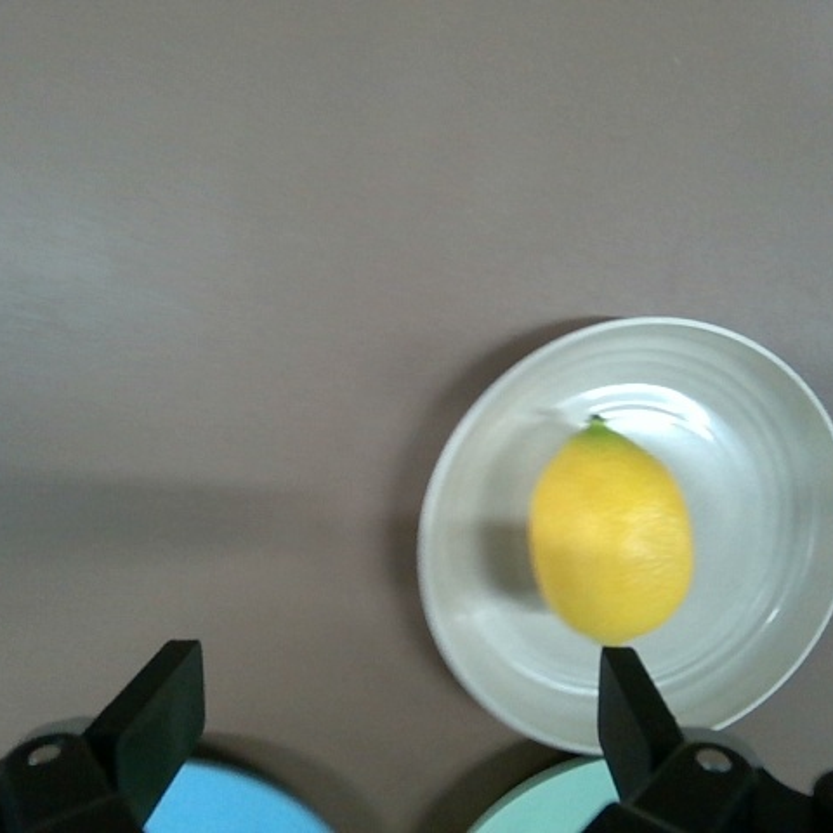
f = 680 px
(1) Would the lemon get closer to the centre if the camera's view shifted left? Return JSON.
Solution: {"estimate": "no"}
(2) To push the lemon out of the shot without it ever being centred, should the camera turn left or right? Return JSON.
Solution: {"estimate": "left"}
